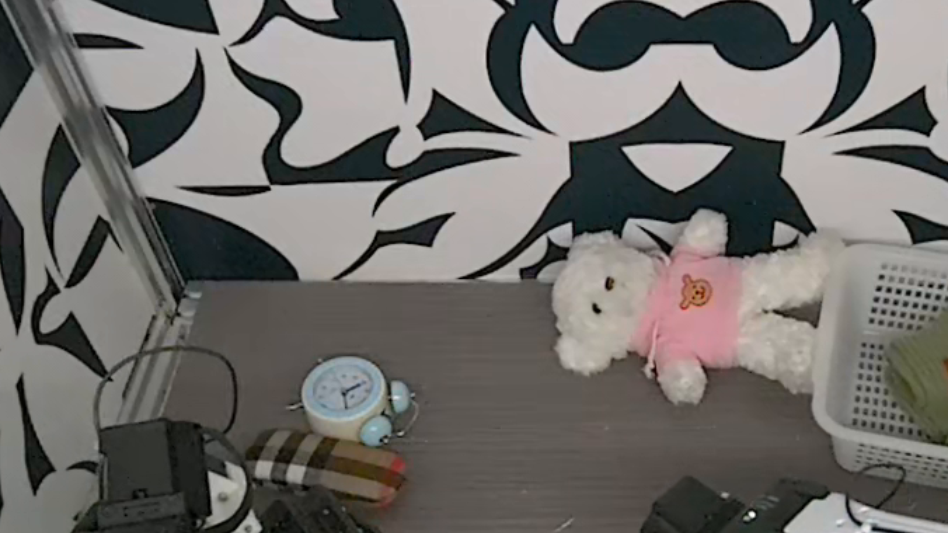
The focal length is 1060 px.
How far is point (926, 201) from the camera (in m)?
1.181
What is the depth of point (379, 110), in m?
1.083
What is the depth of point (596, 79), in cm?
106.5
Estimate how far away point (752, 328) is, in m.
1.091
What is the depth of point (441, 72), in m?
1.062
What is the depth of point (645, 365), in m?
1.115
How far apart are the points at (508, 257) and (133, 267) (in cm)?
41.9
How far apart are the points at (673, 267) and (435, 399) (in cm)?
28.4
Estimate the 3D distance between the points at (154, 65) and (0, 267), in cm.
24.5
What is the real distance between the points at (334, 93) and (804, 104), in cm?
47.7
